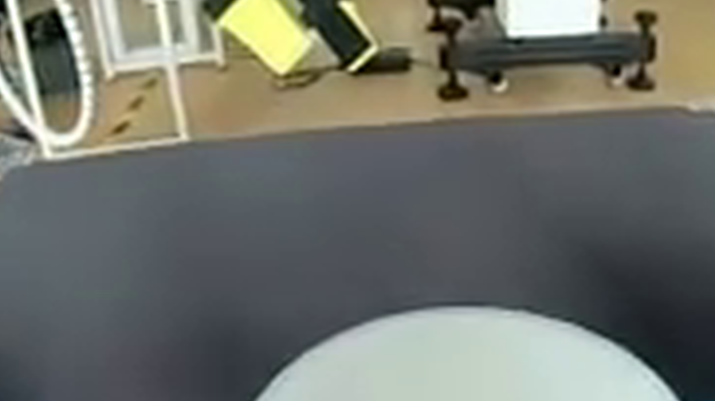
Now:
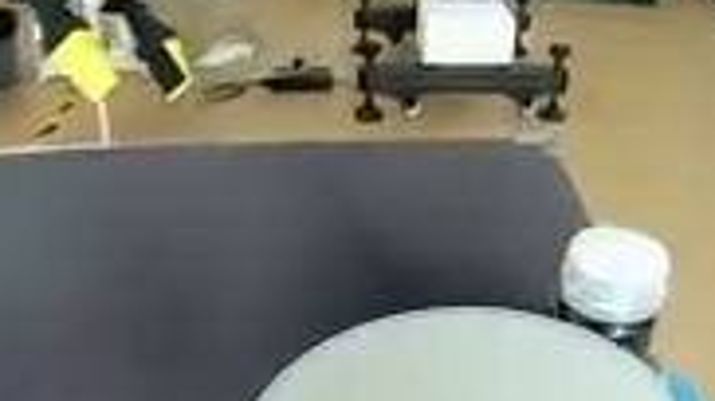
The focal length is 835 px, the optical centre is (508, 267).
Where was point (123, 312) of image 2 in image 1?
[295, 326]
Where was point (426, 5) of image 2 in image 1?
out of view
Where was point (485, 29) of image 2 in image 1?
out of view
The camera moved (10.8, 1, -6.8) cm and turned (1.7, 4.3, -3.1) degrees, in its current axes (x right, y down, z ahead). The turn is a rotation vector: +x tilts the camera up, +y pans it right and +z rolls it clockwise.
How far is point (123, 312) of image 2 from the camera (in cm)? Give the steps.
In image 1: (295, 326)
Lens distortion: too large to triangulate
Estimated depth ≈ 56.2 cm
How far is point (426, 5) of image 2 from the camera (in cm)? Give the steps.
In image 1: out of view, so can't triangulate
Estimated depth ≈ 254.4 cm
